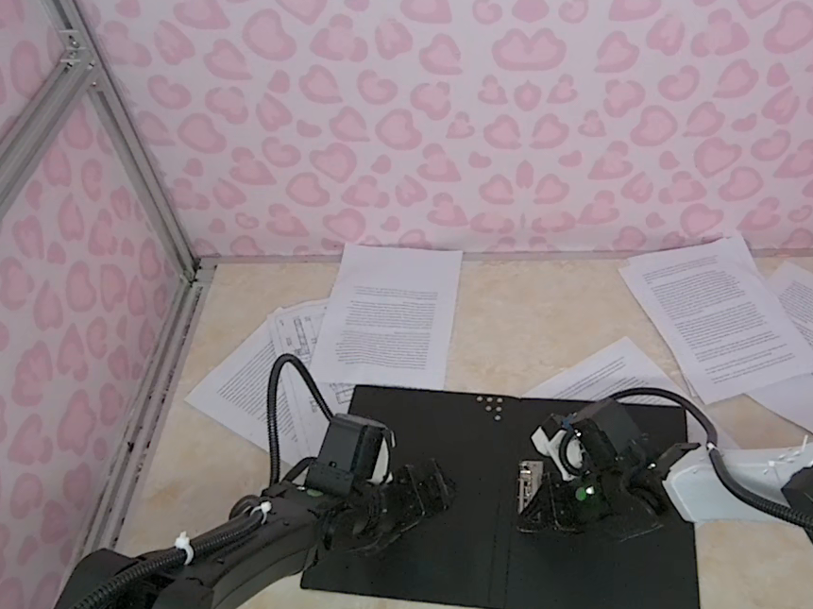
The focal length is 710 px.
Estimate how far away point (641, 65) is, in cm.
100.1
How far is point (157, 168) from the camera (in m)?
1.118
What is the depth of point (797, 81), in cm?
101.8
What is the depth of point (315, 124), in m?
1.071
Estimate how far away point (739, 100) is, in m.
1.040
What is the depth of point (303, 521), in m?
0.624
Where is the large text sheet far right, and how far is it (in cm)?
(718, 312), 115.3 cm
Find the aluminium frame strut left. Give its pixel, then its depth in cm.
(58, 84), 89.1 cm
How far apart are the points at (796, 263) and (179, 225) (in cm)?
106.3
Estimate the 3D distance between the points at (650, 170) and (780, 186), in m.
0.223
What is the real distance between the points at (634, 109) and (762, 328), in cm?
40.2
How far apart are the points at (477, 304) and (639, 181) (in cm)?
33.3
